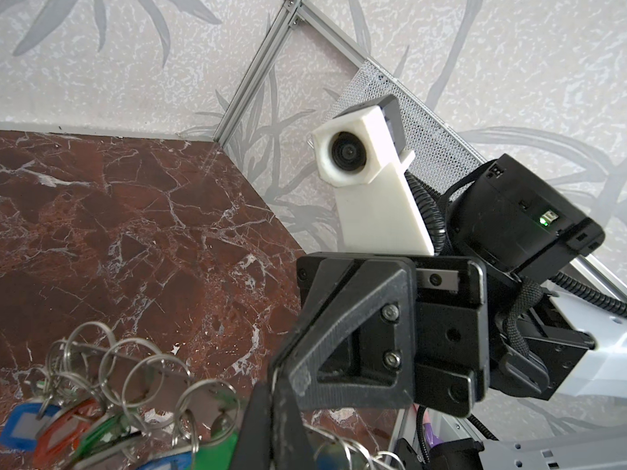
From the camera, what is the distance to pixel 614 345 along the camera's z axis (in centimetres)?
24.0

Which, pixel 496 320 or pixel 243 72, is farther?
pixel 243 72

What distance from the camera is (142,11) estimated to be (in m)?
0.458

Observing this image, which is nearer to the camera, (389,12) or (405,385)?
(405,385)

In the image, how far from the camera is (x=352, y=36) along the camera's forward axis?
0.655 m

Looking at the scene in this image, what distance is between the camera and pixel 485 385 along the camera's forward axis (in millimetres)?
158

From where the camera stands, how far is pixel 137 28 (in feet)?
1.545

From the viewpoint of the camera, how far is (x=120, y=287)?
364mm

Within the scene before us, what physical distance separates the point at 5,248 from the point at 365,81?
636 mm

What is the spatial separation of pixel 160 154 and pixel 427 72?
56.0cm

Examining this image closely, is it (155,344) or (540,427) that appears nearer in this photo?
(155,344)

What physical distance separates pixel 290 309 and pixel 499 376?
0.379 meters

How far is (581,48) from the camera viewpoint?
0.528 m

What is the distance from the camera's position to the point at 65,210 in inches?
14.70

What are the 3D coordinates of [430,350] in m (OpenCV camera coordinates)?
(0.057, 0.054, 0.161)

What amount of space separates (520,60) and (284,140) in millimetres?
479

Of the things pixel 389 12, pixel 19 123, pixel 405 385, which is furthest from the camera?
pixel 389 12

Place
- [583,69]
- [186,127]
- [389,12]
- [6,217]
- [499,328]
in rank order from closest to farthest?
1. [499,328]
2. [6,217]
3. [583,69]
4. [389,12]
5. [186,127]

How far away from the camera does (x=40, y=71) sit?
40.3 centimetres

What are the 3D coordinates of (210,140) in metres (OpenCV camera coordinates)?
(-0.282, -0.240, 0.776)

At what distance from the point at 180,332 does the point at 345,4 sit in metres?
0.687

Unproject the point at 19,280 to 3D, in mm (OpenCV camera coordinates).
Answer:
(-326, 48, 290)

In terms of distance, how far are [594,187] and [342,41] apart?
1.681ft
